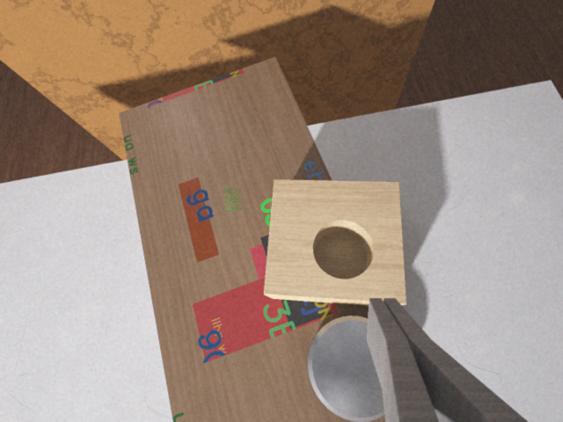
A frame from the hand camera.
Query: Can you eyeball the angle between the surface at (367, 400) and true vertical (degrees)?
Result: 90°.
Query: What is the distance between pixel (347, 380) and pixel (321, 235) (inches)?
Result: 5 in.
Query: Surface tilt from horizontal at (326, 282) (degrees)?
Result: 0°.
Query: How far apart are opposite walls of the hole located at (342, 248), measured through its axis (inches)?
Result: 2 in.
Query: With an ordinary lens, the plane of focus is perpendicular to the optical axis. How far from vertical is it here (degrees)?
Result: 69°.
